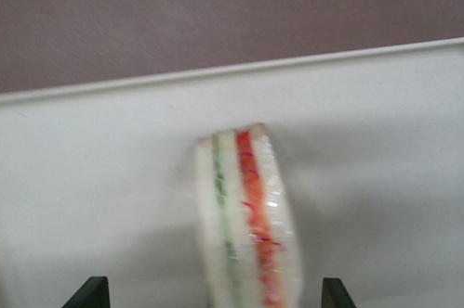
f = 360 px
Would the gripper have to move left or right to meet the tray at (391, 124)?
From what I can see, right.
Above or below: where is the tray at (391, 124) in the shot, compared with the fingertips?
In the shot, the tray at (391, 124) is above the fingertips.
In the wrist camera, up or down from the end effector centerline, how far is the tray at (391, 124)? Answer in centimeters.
About 6.7 centimetres up.
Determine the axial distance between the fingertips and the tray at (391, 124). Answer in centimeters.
9.7 centimetres along the approach axis.
